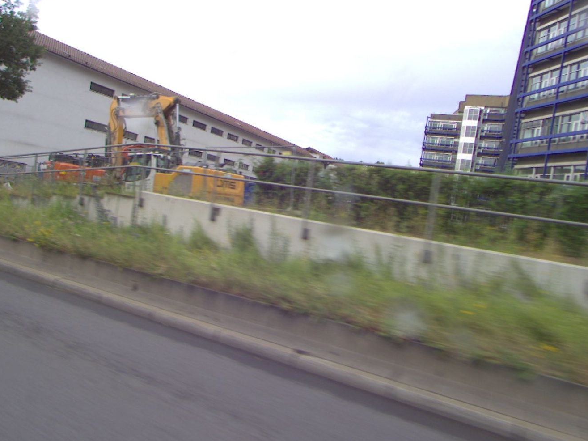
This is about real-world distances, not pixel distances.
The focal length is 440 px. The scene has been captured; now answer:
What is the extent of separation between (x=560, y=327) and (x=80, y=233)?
7.66m

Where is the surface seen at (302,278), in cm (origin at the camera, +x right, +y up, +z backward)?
(11, -80, -634)

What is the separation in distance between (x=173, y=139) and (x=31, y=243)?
12529 millimetres

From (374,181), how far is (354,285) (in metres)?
6.95

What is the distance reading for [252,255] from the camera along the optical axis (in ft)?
23.7

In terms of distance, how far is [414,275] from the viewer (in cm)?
668

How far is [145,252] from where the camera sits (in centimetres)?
721

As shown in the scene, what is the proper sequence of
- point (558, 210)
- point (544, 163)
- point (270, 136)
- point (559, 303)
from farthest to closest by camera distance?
point (270, 136) > point (544, 163) > point (558, 210) > point (559, 303)

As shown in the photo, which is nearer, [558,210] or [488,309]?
[488,309]

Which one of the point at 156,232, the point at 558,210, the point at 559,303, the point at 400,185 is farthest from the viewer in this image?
the point at 400,185

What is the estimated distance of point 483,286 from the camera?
621 cm

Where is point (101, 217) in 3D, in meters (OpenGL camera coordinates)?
(-3.72, 0.06, -8.28)

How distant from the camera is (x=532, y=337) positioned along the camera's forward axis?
4944 millimetres

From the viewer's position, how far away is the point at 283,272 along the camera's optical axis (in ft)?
21.8

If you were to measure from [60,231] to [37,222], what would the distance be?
441 mm

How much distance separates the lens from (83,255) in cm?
713

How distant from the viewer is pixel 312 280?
6.41 metres

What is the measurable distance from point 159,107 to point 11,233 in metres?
12.3

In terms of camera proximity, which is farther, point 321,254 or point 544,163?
point 544,163

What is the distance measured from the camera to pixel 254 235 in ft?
26.2

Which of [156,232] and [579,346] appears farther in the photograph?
[156,232]

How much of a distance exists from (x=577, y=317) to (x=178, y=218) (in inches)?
266

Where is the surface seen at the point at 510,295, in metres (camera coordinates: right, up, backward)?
(2.50, -0.84, -5.31)
